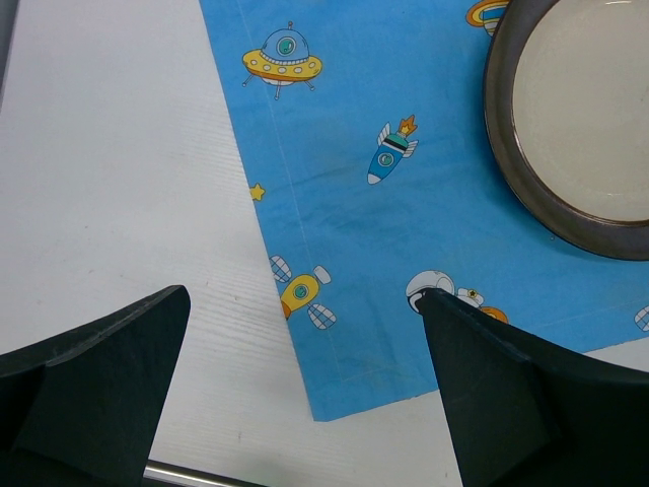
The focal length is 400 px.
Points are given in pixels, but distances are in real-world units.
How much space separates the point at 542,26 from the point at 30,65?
0.365 metres

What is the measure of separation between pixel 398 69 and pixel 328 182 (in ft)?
0.313

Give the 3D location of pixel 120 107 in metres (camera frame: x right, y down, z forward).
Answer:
(-0.147, -0.105, 0.288)

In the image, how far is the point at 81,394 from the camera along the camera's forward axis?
3.29 inches

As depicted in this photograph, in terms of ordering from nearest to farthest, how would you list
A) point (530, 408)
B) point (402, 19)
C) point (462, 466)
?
point (530, 408), point (462, 466), point (402, 19)

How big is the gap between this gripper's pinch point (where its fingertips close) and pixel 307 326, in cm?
15.4

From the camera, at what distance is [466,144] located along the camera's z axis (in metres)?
0.287

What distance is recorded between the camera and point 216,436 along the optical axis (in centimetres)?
30.5

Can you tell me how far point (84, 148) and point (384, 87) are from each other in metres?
0.225

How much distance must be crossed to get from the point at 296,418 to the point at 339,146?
8.18 inches

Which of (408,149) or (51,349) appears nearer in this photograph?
(51,349)

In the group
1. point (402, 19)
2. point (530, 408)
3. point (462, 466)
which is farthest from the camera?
point (402, 19)

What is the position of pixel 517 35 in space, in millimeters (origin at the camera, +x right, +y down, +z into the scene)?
(132, -143, 261)

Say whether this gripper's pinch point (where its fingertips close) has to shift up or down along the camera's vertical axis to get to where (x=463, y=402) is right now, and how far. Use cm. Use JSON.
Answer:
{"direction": "down", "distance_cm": 2.5}

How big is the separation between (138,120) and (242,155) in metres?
0.081

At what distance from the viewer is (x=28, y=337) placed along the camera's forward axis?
30.0 cm

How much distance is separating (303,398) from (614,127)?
0.305 m

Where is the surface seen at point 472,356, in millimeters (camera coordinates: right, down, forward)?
(40, 28, 103)

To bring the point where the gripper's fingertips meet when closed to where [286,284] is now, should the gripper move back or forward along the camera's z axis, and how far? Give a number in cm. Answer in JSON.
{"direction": "forward", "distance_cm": 14.6}

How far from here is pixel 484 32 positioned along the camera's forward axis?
0.283 meters

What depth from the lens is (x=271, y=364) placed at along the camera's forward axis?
300 millimetres

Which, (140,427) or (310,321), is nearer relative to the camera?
(140,427)

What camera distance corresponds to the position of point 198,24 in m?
0.283

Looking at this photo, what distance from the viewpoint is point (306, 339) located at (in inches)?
11.76

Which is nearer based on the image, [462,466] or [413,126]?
[462,466]

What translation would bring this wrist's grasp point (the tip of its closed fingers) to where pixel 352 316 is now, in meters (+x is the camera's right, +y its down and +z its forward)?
(0.029, 0.033, 0.148)

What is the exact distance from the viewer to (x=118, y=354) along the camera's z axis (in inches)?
3.88
